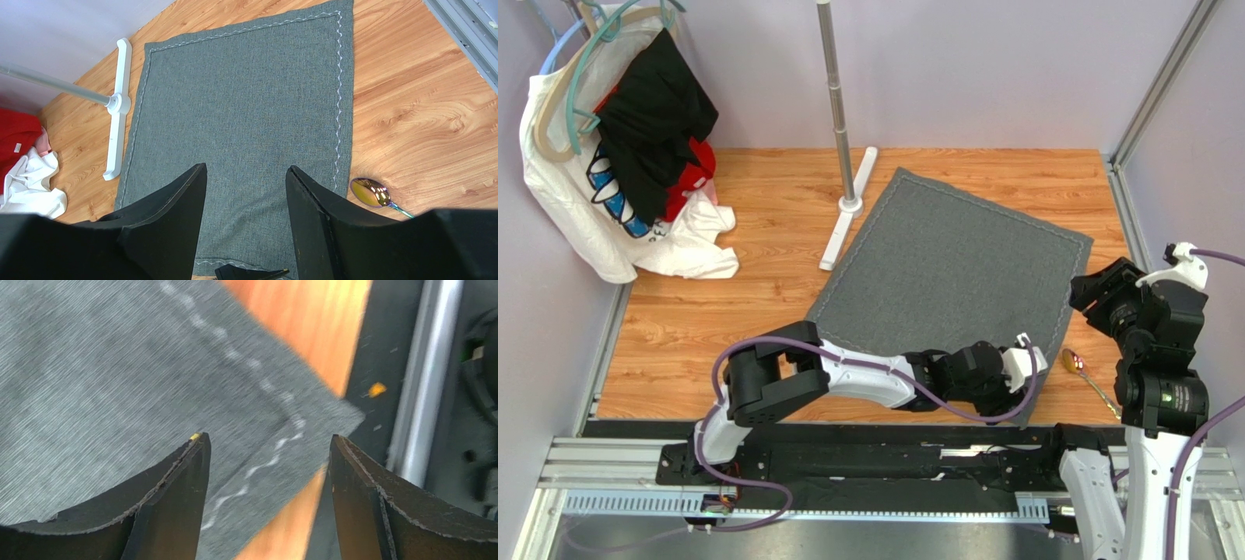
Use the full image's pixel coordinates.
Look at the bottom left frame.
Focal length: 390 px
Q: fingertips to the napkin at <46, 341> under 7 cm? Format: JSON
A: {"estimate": false}
